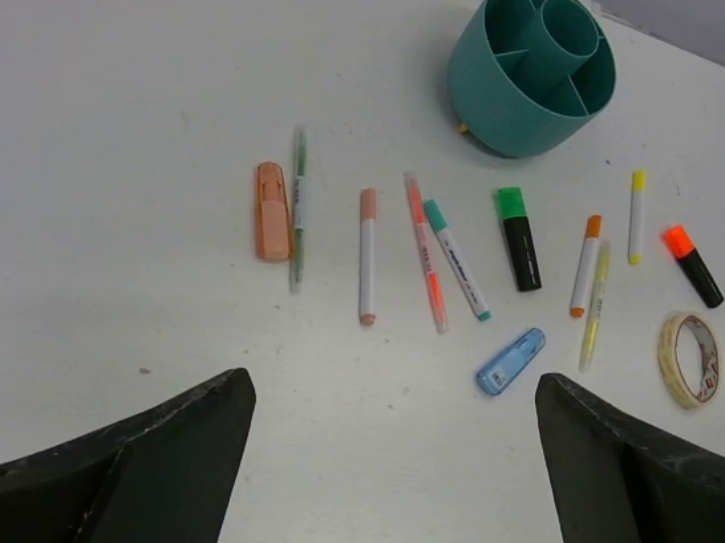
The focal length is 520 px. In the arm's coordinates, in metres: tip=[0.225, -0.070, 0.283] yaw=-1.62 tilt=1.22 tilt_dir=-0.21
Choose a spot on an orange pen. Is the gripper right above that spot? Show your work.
Orange pen: pixel (416, 205)
Going straight down, the gripper lands at: (254, 443)
Error right in the picture ≈ 0.123 m
Error up in the picture ≈ 0.219 m
Picture right, in the arm's axes = (cos(yaw), sin(yaw)) = (cos(-1.62), sin(-1.62)) = (-0.049, -0.999)
Picture up, in the arm's axes = (-sin(yaw), cos(yaw)) = (0.999, -0.049)
Move = error right × picture right + error up × picture up = 0.123 × (-0.049, -0.999) + 0.219 × (0.999, -0.049) = (0.213, -0.134) m
Goal = tip + move = (0.225, -0.070) + (0.213, -0.134) = (0.438, -0.204) m
Distance to move = √(0.213² + (-0.134)²) = 0.252 m
Lined up (within 0.02 m)? 0.252 ≥ 0.02, so no
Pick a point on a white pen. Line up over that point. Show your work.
White pen: pixel (437, 219)
Going straight down, the gripper lands at: (254, 443)
Error right in the picture ≈ 0.145 m
Error up in the picture ≈ 0.208 m
Picture right, in the arm's axes = (cos(yaw), sin(yaw)) = (cos(-1.62), sin(-1.62)) = (-0.049, -0.999)
Picture up, in the arm's axes = (-sin(yaw), cos(yaw)) = (0.999, -0.049)
Move = error right × picture right + error up × picture up = 0.145 × (-0.049, -0.999) + 0.208 × (0.999, -0.049) = (0.201, -0.155) m
Goal = tip + move = (0.225, -0.070) + (0.201, -0.155) = (0.426, -0.225) m
Distance to move = √(0.201² + (-0.155)²) = 0.254 m
Already lined up (within 0.02 m)? 0.254 ≥ 0.02, so no
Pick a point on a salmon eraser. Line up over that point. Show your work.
Salmon eraser: pixel (271, 198)
Going straight down, the gripper lands at: (254, 443)
Error right in the picture ≈ -0.006 m (measured in the arm's xy plane; from this camera angle, the point appears right of the landing spot)
Error up in the picture ≈ 0.193 m
Picture right, in the arm's axes = (cos(yaw), sin(yaw)) = (cos(-1.62), sin(-1.62)) = (-0.049, -0.999)
Picture up, in the arm's axes = (-sin(yaw), cos(yaw)) = (0.999, -0.049)
Move = error right × picture right + error up × picture up = -0.006 × (-0.049, -0.999) + 0.193 × (0.999, -0.049) = (0.193, -0.003) m
Goal = tip + move = (0.225, -0.070) + (0.193, -0.003) = (0.418, -0.073) m
Distance to move = √(0.193² + (-0.003)²) = 0.193 m
Already lined up (within 0.02 m)? 0.193 ≥ 0.02, so no
